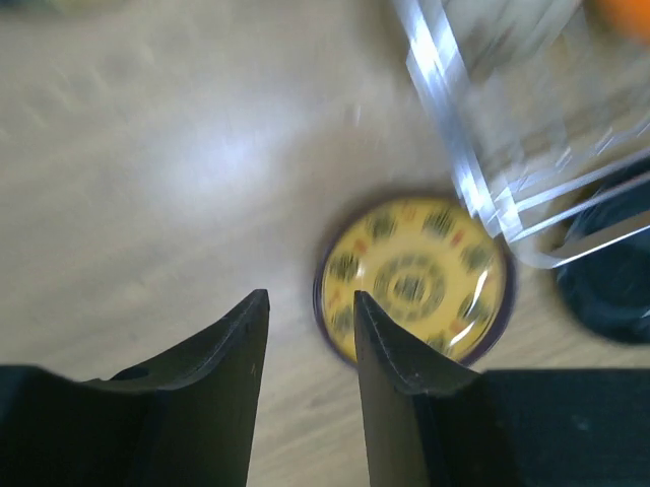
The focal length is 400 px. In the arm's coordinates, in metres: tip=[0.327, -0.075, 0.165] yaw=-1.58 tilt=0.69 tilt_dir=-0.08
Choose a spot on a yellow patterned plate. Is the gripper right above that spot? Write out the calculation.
Yellow patterned plate: at (428, 261)
Going straight down, the gripper lands at: (306, 236)
Gap right in the image ≈ 0.091 m
Gap up in the image ≈ -0.020 m
Image right, in the arm's axes = (cos(yaw), sin(yaw)) = (cos(-1.58), sin(-1.58)) = (-0.009, -1.000)
Image up, in the arm's axes = (-sin(yaw), cos(yaw)) = (1.000, -0.009)
Move = gap right × image right + gap up × image up = 0.091 × (-0.009, -1.000) + (-0.020) × (1.000, -0.009) = (-0.021, -0.091) m
Target = tip + move = (0.327, -0.075) + (-0.021, -0.091) = (0.306, -0.166) m
Distance to move = √((-0.021)² + (-0.091)²) = 0.093 m
Lined up (within 0.02 m)? 0.093 ≥ 0.02, so no
